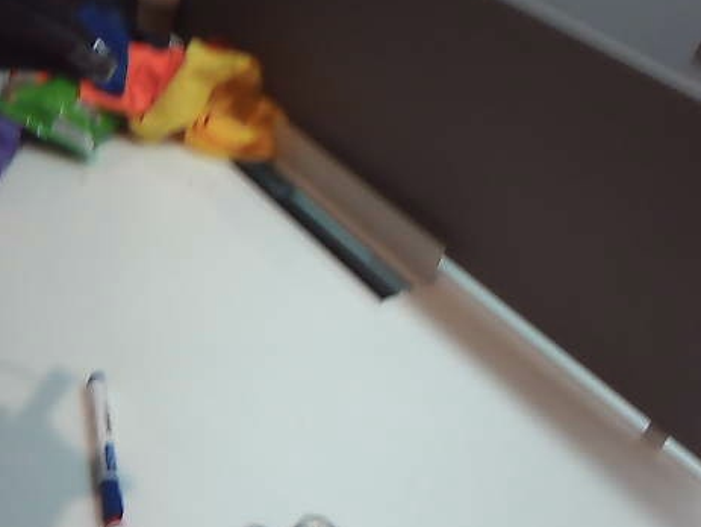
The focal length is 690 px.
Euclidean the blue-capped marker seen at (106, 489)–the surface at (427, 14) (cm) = 63.1
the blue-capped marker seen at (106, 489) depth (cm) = 53.9
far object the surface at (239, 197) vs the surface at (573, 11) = surface at (573, 11)
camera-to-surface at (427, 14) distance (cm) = 83.7
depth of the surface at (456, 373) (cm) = 79.0
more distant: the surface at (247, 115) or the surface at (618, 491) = surface at (247, 115)
